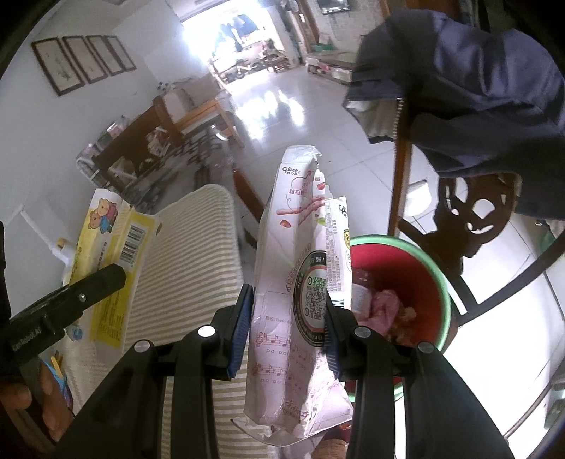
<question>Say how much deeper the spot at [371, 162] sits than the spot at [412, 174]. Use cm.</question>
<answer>17.7 centimeters</answer>
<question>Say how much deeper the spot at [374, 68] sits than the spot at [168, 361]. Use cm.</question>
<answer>21.4 centimeters</answer>
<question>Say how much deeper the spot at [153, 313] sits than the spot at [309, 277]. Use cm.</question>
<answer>19.1 centimeters</answer>
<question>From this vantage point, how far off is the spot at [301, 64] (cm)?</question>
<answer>351.4 centimeters</answer>
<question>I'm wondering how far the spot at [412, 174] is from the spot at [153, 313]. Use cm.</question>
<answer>145.9 centimeters</answer>
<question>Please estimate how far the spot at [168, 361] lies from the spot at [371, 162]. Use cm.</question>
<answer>154.7 centimeters</answer>
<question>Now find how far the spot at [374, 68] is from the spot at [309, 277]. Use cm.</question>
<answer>40.0 centimeters</answer>
